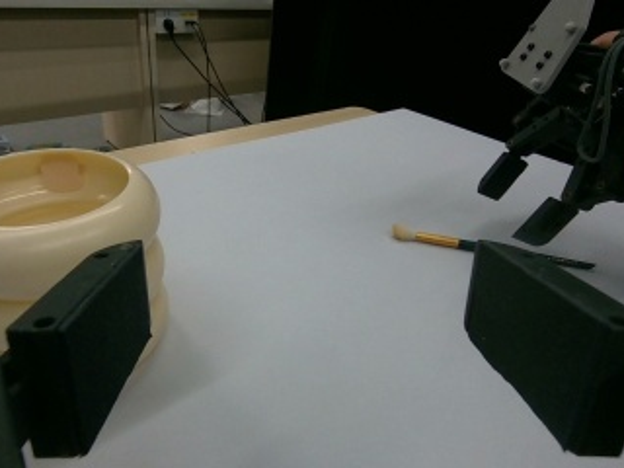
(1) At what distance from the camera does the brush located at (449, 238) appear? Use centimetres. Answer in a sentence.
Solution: The range from the camera to the brush located at (449, 238) is 37.0 cm.
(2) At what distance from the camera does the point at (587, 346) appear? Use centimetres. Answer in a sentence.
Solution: The range from the camera to the point at (587, 346) is 7.2 cm.
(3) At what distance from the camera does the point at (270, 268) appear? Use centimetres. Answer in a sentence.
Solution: The range from the camera to the point at (270, 268) is 31.4 cm.
